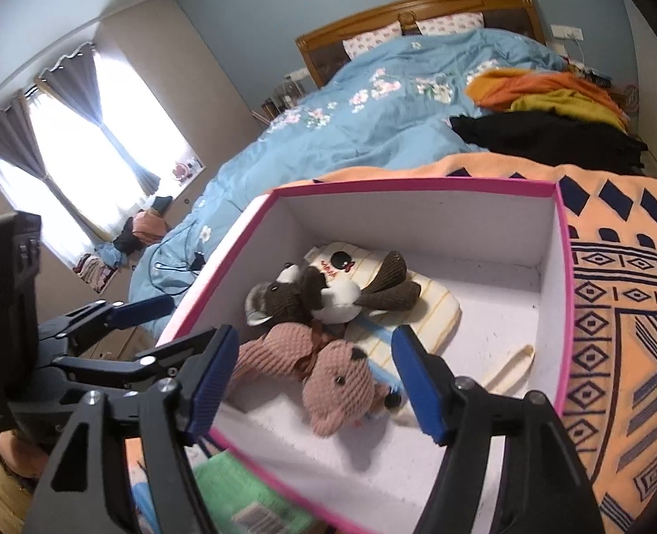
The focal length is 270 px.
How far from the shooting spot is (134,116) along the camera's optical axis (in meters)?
1.679

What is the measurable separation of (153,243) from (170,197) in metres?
0.448

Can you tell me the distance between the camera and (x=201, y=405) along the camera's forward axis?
6.9 cm

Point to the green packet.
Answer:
[244, 505]

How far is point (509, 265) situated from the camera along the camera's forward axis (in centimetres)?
23.4

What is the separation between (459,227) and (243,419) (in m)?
0.283

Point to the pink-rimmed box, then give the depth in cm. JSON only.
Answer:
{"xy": [414, 186], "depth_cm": 22.7}

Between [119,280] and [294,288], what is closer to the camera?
[294,288]

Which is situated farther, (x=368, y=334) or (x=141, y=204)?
(x=141, y=204)

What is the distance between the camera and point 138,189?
6.433 feet

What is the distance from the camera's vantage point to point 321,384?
183 millimetres

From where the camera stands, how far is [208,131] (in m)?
2.150

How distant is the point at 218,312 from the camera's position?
0.262 m

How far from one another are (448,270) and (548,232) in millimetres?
115

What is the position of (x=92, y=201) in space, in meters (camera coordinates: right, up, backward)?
(-1.971, 0.541, -1.609)

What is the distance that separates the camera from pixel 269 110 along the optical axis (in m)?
2.087

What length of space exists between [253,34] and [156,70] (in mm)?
923

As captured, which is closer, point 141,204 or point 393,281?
point 393,281

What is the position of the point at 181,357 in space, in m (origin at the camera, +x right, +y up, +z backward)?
(-0.069, -0.044, -0.112)
